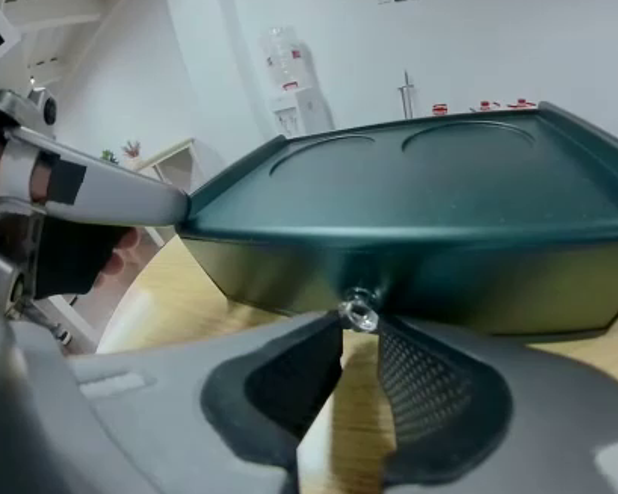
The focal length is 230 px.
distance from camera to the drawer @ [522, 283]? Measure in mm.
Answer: 68 millimeters
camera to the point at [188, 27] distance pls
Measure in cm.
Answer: 119.7 centimeters
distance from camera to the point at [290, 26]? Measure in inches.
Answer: 42.6 inches
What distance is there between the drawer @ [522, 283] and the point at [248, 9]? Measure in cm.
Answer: 207.2 centimeters
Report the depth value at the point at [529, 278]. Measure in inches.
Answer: 2.5 inches
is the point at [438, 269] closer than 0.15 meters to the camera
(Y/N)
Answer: Y
